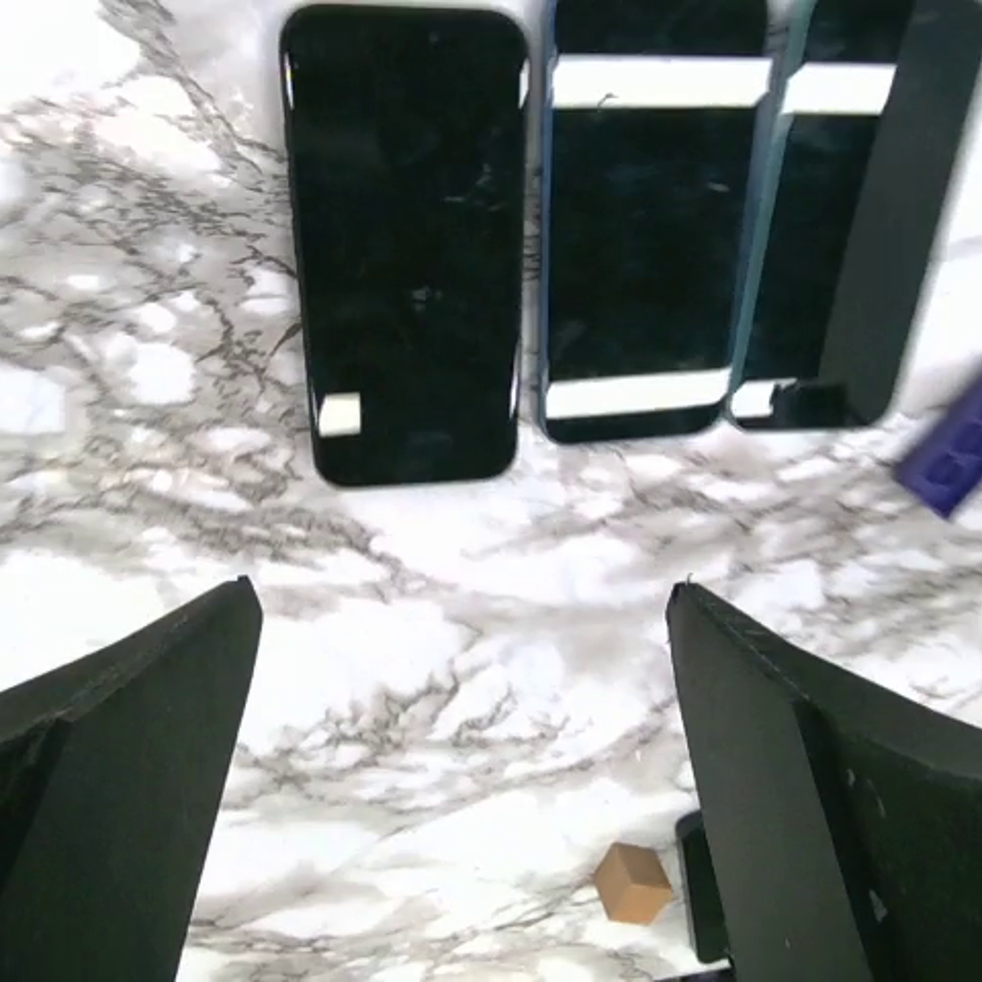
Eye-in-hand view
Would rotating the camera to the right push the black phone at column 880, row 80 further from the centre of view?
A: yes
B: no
B
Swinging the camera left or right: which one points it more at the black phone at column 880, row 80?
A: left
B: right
B
